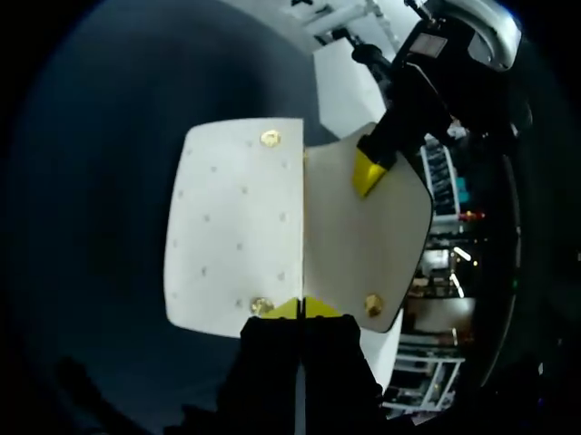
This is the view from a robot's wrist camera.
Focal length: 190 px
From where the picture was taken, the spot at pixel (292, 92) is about 38.5 centimeters away.
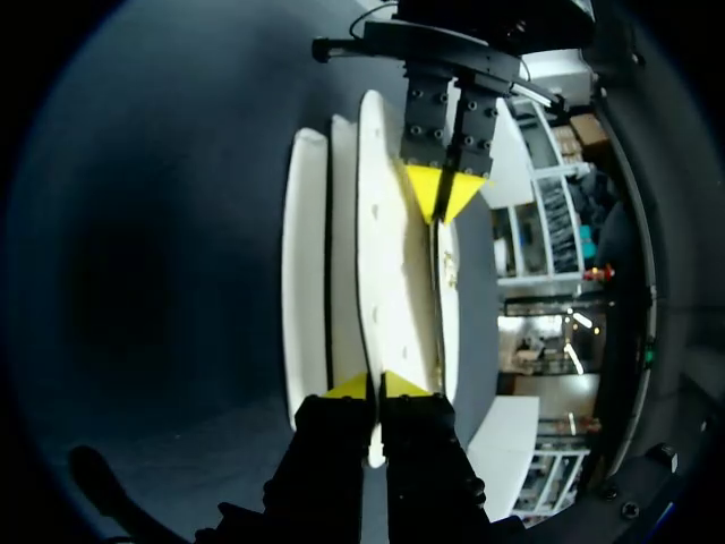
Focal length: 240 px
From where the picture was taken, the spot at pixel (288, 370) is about 11.9 centimeters away.
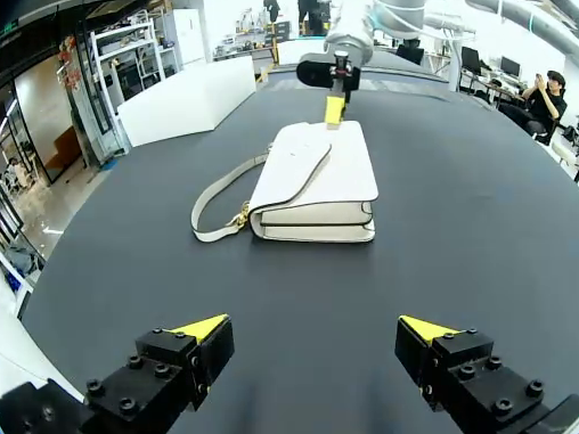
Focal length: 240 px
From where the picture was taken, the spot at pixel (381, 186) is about 33.4 centimeters away.
